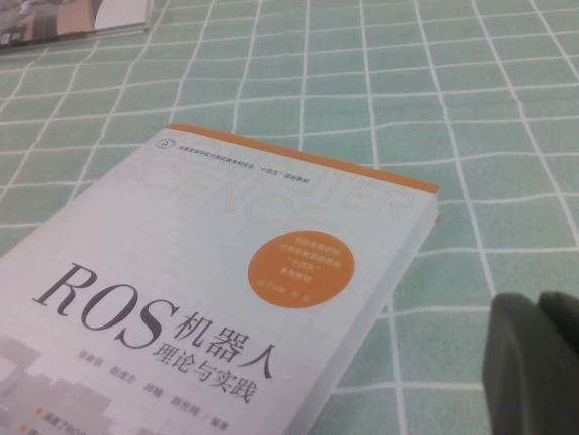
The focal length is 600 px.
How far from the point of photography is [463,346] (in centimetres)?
26.4

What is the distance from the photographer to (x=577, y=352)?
0.089 metres

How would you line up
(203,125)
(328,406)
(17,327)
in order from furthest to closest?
1. (203,125)
2. (17,327)
3. (328,406)

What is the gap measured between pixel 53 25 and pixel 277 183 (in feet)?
1.144

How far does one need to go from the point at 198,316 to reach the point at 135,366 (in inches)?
1.34

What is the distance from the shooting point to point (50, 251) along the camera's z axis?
12.55 inches

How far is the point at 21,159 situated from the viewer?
42.4cm

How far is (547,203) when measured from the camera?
1.075 ft

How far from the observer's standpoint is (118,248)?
31.4 cm

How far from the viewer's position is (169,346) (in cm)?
26.1

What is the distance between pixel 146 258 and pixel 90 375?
6.9 cm

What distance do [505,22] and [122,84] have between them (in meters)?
0.311

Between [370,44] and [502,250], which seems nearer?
[502,250]

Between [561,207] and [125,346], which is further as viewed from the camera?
[561,207]

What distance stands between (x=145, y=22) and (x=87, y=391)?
15.77 inches

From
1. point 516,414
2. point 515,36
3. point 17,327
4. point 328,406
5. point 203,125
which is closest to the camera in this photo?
point 516,414

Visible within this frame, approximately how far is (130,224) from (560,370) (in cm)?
27.5

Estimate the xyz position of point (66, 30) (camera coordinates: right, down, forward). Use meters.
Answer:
(-0.202, -0.170, 0.558)

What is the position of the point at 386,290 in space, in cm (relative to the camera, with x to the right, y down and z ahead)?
(4.6, 3.5, 28.5)

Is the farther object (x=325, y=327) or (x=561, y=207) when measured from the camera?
(x=561, y=207)

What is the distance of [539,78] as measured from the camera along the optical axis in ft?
1.393

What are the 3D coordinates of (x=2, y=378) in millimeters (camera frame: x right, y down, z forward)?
(-122, 68, 259)

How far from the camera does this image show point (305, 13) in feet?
1.809
